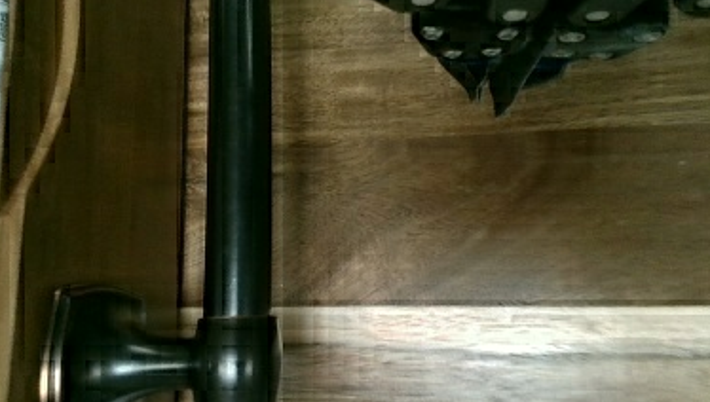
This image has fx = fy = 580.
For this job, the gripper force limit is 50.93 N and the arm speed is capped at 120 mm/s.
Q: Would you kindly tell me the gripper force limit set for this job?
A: 50.93 N
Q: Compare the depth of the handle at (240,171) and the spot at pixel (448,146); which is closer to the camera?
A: the handle at (240,171)
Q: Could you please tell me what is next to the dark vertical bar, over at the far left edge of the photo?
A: A curved tan strip
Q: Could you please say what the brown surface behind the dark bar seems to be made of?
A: It seems to be made of wood.
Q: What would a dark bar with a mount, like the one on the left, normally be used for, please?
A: Gripping or pulling
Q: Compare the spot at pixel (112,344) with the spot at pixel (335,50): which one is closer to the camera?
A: the spot at pixel (112,344)
